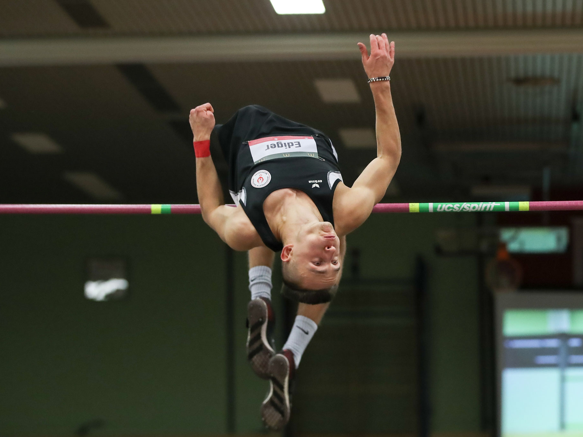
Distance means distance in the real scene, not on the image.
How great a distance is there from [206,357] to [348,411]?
185 cm

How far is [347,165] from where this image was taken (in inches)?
629

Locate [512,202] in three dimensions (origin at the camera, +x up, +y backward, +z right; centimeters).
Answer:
(7, -679, 95)

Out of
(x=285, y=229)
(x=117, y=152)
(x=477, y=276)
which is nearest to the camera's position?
(x=285, y=229)

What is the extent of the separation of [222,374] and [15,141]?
5.00m

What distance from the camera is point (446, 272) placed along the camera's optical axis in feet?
61.4

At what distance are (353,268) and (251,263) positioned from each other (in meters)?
11.7

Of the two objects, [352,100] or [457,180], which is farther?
[457,180]

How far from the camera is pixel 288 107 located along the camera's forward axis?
510 inches

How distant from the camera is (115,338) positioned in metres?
19.2

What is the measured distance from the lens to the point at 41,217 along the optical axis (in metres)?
19.7

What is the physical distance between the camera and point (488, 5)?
9.44 metres

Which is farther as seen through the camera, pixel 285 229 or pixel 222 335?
pixel 222 335

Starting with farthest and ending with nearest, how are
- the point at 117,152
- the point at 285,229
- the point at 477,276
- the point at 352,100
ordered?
the point at 477,276 > the point at 117,152 > the point at 352,100 > the point at 285,229

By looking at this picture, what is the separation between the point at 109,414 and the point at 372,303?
139 inches

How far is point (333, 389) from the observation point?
18578mm

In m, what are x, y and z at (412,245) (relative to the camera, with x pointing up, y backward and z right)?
(-0.32, -18.77, 1.44)

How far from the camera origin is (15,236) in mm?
19702

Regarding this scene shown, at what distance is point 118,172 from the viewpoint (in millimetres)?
17093

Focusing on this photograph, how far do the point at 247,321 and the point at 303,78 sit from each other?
515 centimetres

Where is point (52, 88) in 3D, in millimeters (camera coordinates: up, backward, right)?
(1010, -12288, -1862)

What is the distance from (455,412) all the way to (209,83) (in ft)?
25.2

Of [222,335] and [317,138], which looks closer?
[317,138]
